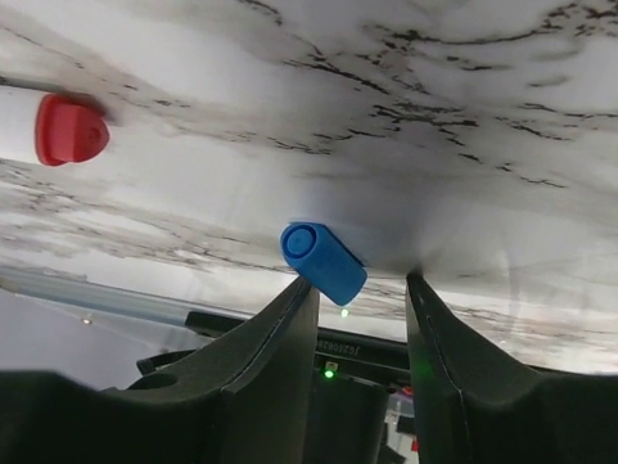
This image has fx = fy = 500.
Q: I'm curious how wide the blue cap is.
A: Roughly 0.5 inches
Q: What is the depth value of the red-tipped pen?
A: Roughly 3.5 inches
